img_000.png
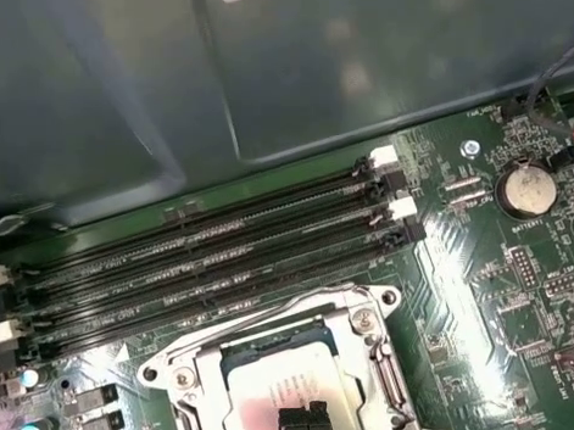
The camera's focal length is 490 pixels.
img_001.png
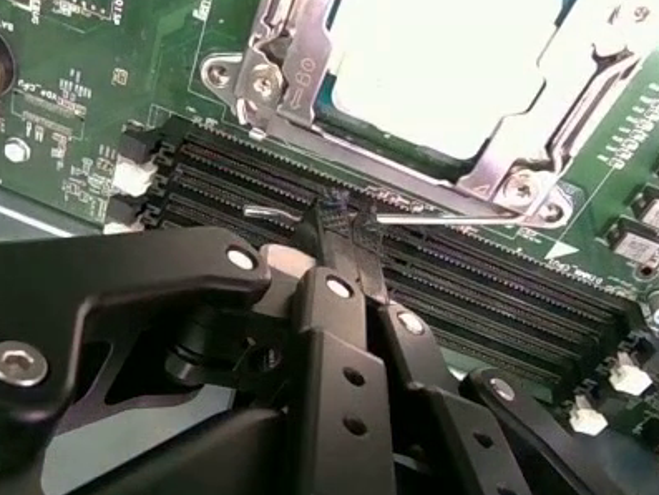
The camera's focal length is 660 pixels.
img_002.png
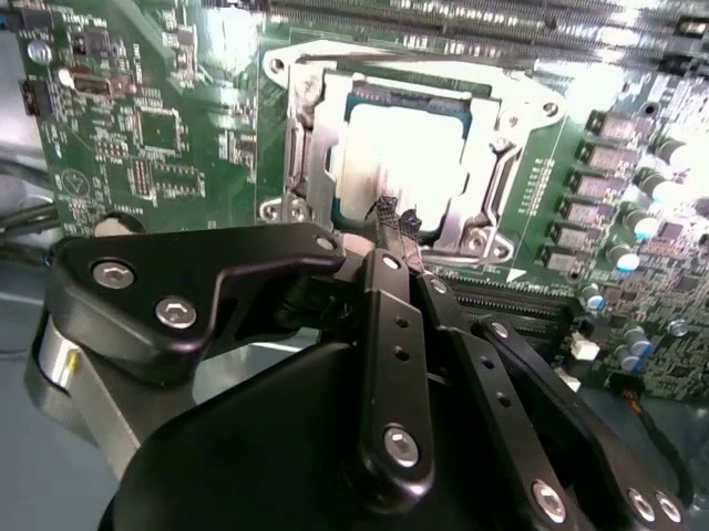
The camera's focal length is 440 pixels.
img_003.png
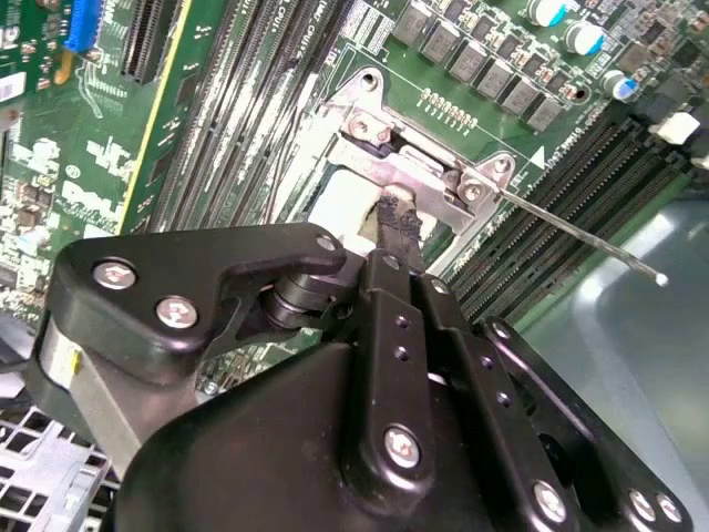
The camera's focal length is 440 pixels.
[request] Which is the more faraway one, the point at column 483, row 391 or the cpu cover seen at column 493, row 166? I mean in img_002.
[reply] In terms of distance to the camera, between the point at column 483, row 391 and the cpu cover seen at column 493, row 166 the larger belongs to the cpu cover seen at column 493, row 166.
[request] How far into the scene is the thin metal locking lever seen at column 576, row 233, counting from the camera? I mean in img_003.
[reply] The camera is separated from the thin metal locking lever seen at column 576, row 233 by 11.9 centimetres.
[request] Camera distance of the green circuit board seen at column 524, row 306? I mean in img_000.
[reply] The distance from the camera to the green circuit board seen at column 524, row 306 is 18.5 centimetres.
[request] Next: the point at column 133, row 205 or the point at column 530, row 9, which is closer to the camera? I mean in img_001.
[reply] Of the point at column 133, row 205 and the point at column 530, row 9, the one in front from the camera's view is the point at column 530, row 9.
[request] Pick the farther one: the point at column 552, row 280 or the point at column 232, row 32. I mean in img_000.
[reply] Comparing the point at column 232, row 32 and the point at column 552, row 280, the more distant object is the point at column 552, row 280.
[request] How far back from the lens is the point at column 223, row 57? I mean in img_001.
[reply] Along the camera's viewing axis, the point at column 223, row 57 is 16.6 centimetres out.
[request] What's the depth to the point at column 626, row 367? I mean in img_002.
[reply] In camera coordinates, the point at column 626, row 367 has a depth of 18.7 centimetres.
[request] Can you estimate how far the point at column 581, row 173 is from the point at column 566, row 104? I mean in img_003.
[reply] The segment joining the point at column 566, row 104 and the point at column 581, row 173 has a length of 2.6 centimetres.
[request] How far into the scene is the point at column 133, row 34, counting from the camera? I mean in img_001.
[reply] The depth of the point at column 133, row 34 is 16.8 centimetres.
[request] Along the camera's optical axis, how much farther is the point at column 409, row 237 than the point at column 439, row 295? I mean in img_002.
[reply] The point at column 409, row 237 is more remote from the camera than the point at column 439, row 295 by 2.6 centimetres.
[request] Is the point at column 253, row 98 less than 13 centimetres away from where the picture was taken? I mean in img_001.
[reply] no
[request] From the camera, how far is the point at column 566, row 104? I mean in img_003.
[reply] The point at column 566, row 104 is at a depth of 14.5 centimetres.
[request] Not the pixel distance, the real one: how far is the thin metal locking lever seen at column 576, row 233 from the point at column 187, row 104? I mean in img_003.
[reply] The straight-line distance between the thin metal locking lever seen at column 576, row 233 and the point at column 187, row 104 is 12.6 centimetres.
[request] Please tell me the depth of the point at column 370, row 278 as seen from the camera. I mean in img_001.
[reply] The camera sees the point at column 370, row 278 at a depth of 13.6 centimetres.
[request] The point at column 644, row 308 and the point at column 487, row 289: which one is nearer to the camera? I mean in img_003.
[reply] Between the point at column 644, row 308 and the point at column 487, row 289, the one that comes first in depth is the point at column 644, row 308.
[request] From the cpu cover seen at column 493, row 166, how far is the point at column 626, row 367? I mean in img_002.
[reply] Taking depth into account, the cpu cover seen at column 493, row 166 and the point at column 626, row 367 are 11.0 centimetres apart.
